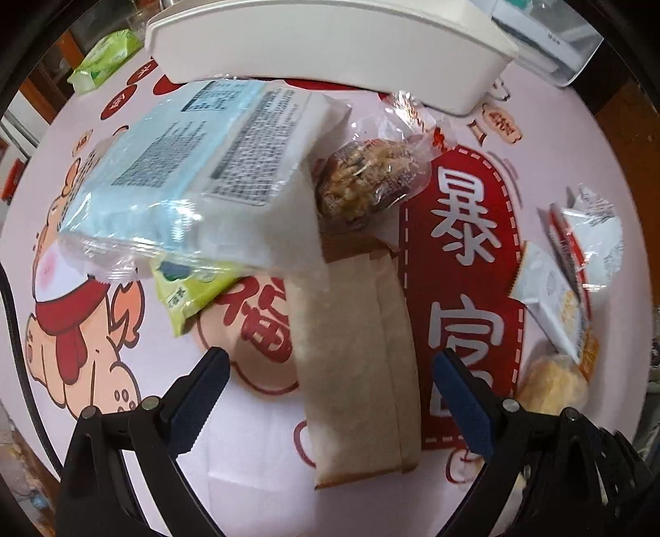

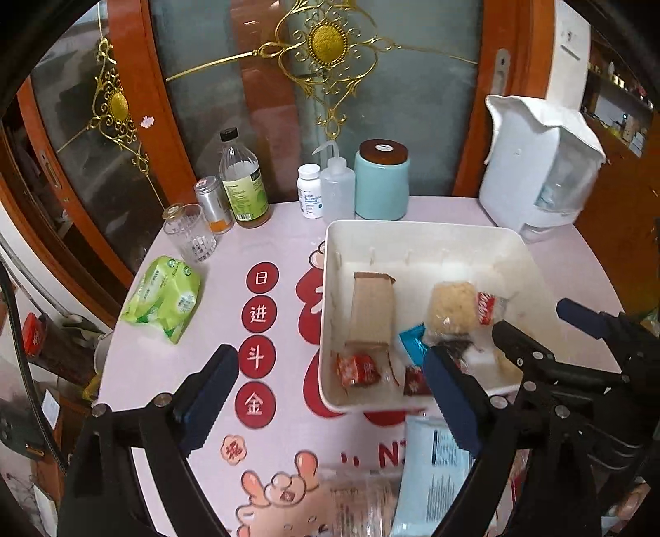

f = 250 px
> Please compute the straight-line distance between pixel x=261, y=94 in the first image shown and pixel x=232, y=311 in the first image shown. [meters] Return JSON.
{"estimate_m": 0.129}
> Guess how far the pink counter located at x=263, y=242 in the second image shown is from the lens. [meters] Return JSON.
{"estimate_m": 0.459}
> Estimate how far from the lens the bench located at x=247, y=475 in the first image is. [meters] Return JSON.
{"estimate_m": 0.109}
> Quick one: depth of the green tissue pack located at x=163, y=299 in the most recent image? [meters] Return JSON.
{"estimate_m": 0.342}
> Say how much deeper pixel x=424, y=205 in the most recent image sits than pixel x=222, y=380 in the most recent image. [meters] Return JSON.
{"estimate_m": 0.413}
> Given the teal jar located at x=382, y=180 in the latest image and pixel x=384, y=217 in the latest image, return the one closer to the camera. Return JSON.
{"estimate": "teal jar located at x=382, y=180 in the latest image"}
